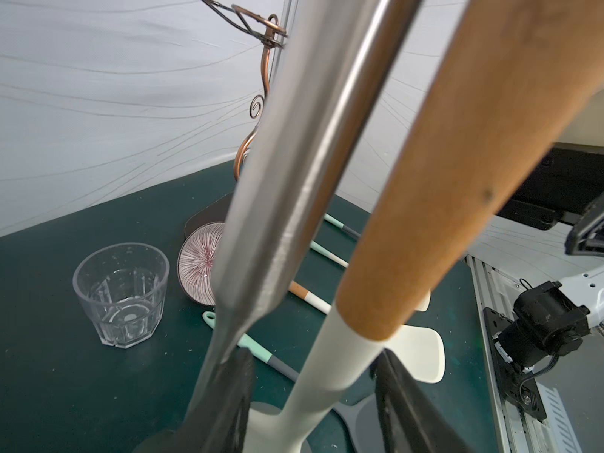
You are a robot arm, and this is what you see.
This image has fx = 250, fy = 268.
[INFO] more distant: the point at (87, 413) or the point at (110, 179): point at (110, 179)
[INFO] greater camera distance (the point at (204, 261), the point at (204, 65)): point at (204, 65)
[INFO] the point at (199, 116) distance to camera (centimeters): 59.3
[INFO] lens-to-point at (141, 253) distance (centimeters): 31.7
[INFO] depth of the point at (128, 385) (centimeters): 28.5
